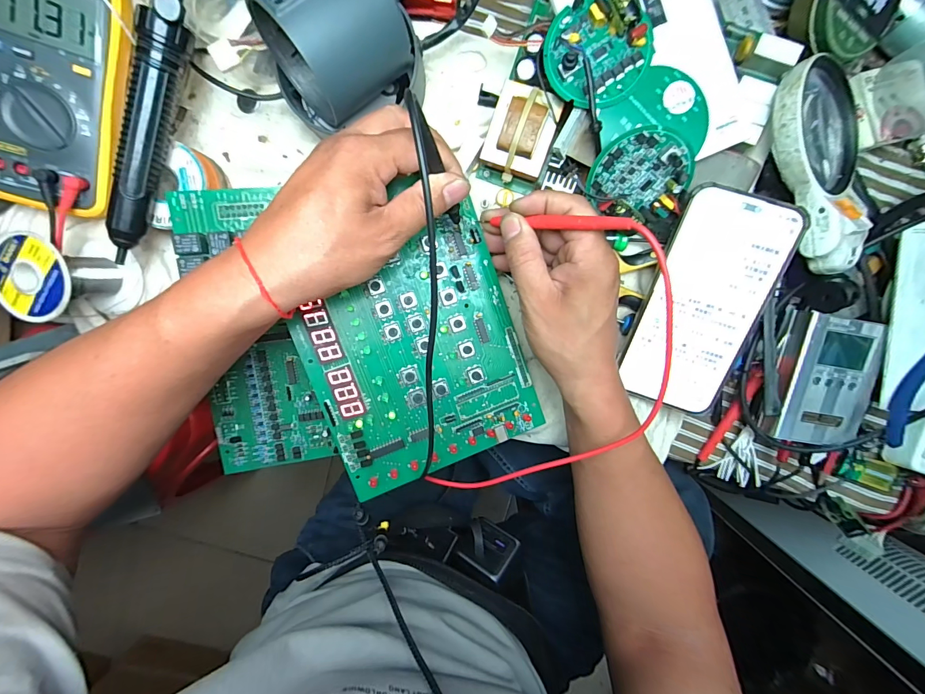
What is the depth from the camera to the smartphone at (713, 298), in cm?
29.6
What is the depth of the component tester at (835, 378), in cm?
32.2
